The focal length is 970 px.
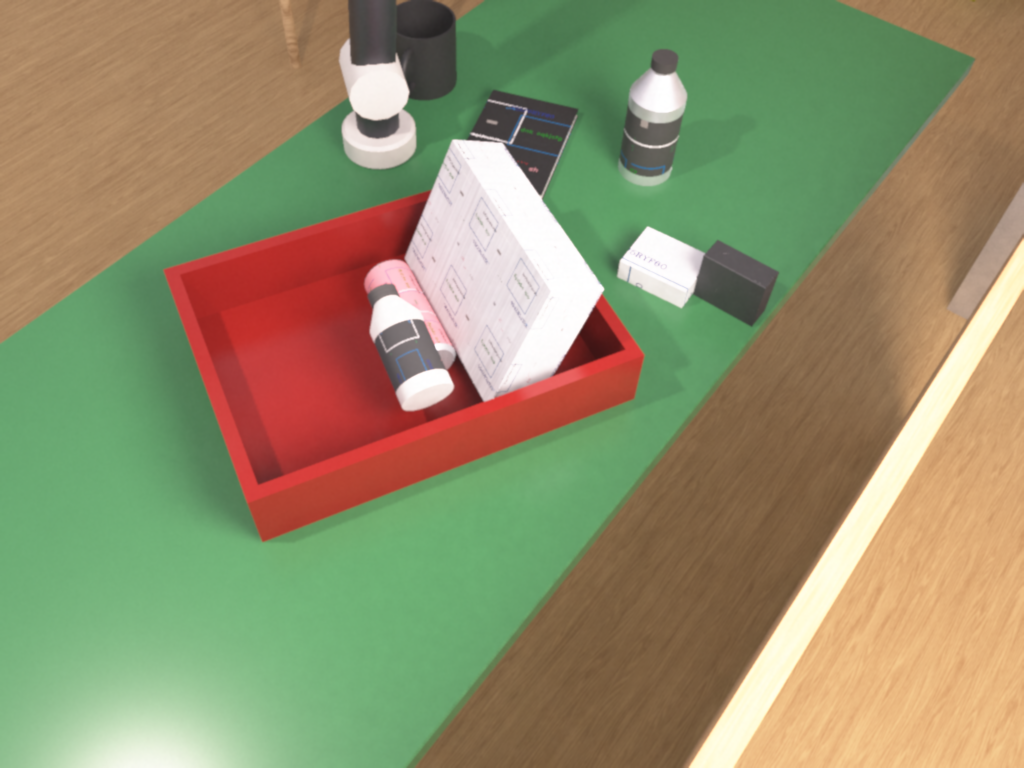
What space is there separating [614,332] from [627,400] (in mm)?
82

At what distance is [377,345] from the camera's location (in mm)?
943

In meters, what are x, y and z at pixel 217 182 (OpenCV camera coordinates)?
(-0.714, -0.488, 2.354)

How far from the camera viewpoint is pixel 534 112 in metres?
1.265

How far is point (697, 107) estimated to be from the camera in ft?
4.273

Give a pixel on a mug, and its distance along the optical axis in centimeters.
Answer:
(427, 55), 123.6 centimeters

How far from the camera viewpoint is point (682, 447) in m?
1.951

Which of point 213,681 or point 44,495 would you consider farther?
point 44,495

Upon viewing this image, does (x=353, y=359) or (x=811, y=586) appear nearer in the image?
(x=811, y=586)

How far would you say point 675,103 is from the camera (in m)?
1.118

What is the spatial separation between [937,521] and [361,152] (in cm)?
133.2

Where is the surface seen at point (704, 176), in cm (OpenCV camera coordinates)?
(24.2, -26.1, 122.3)

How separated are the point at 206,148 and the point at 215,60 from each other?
0.358 metres

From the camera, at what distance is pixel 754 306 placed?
1055 millimetres

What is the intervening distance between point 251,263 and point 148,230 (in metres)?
1.367

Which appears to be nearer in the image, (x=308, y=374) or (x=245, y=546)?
(x=245, y=546)

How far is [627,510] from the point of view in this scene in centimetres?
186.3

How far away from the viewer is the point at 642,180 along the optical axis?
3.943 feet

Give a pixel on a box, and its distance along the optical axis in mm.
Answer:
(735,282), 1049 mm
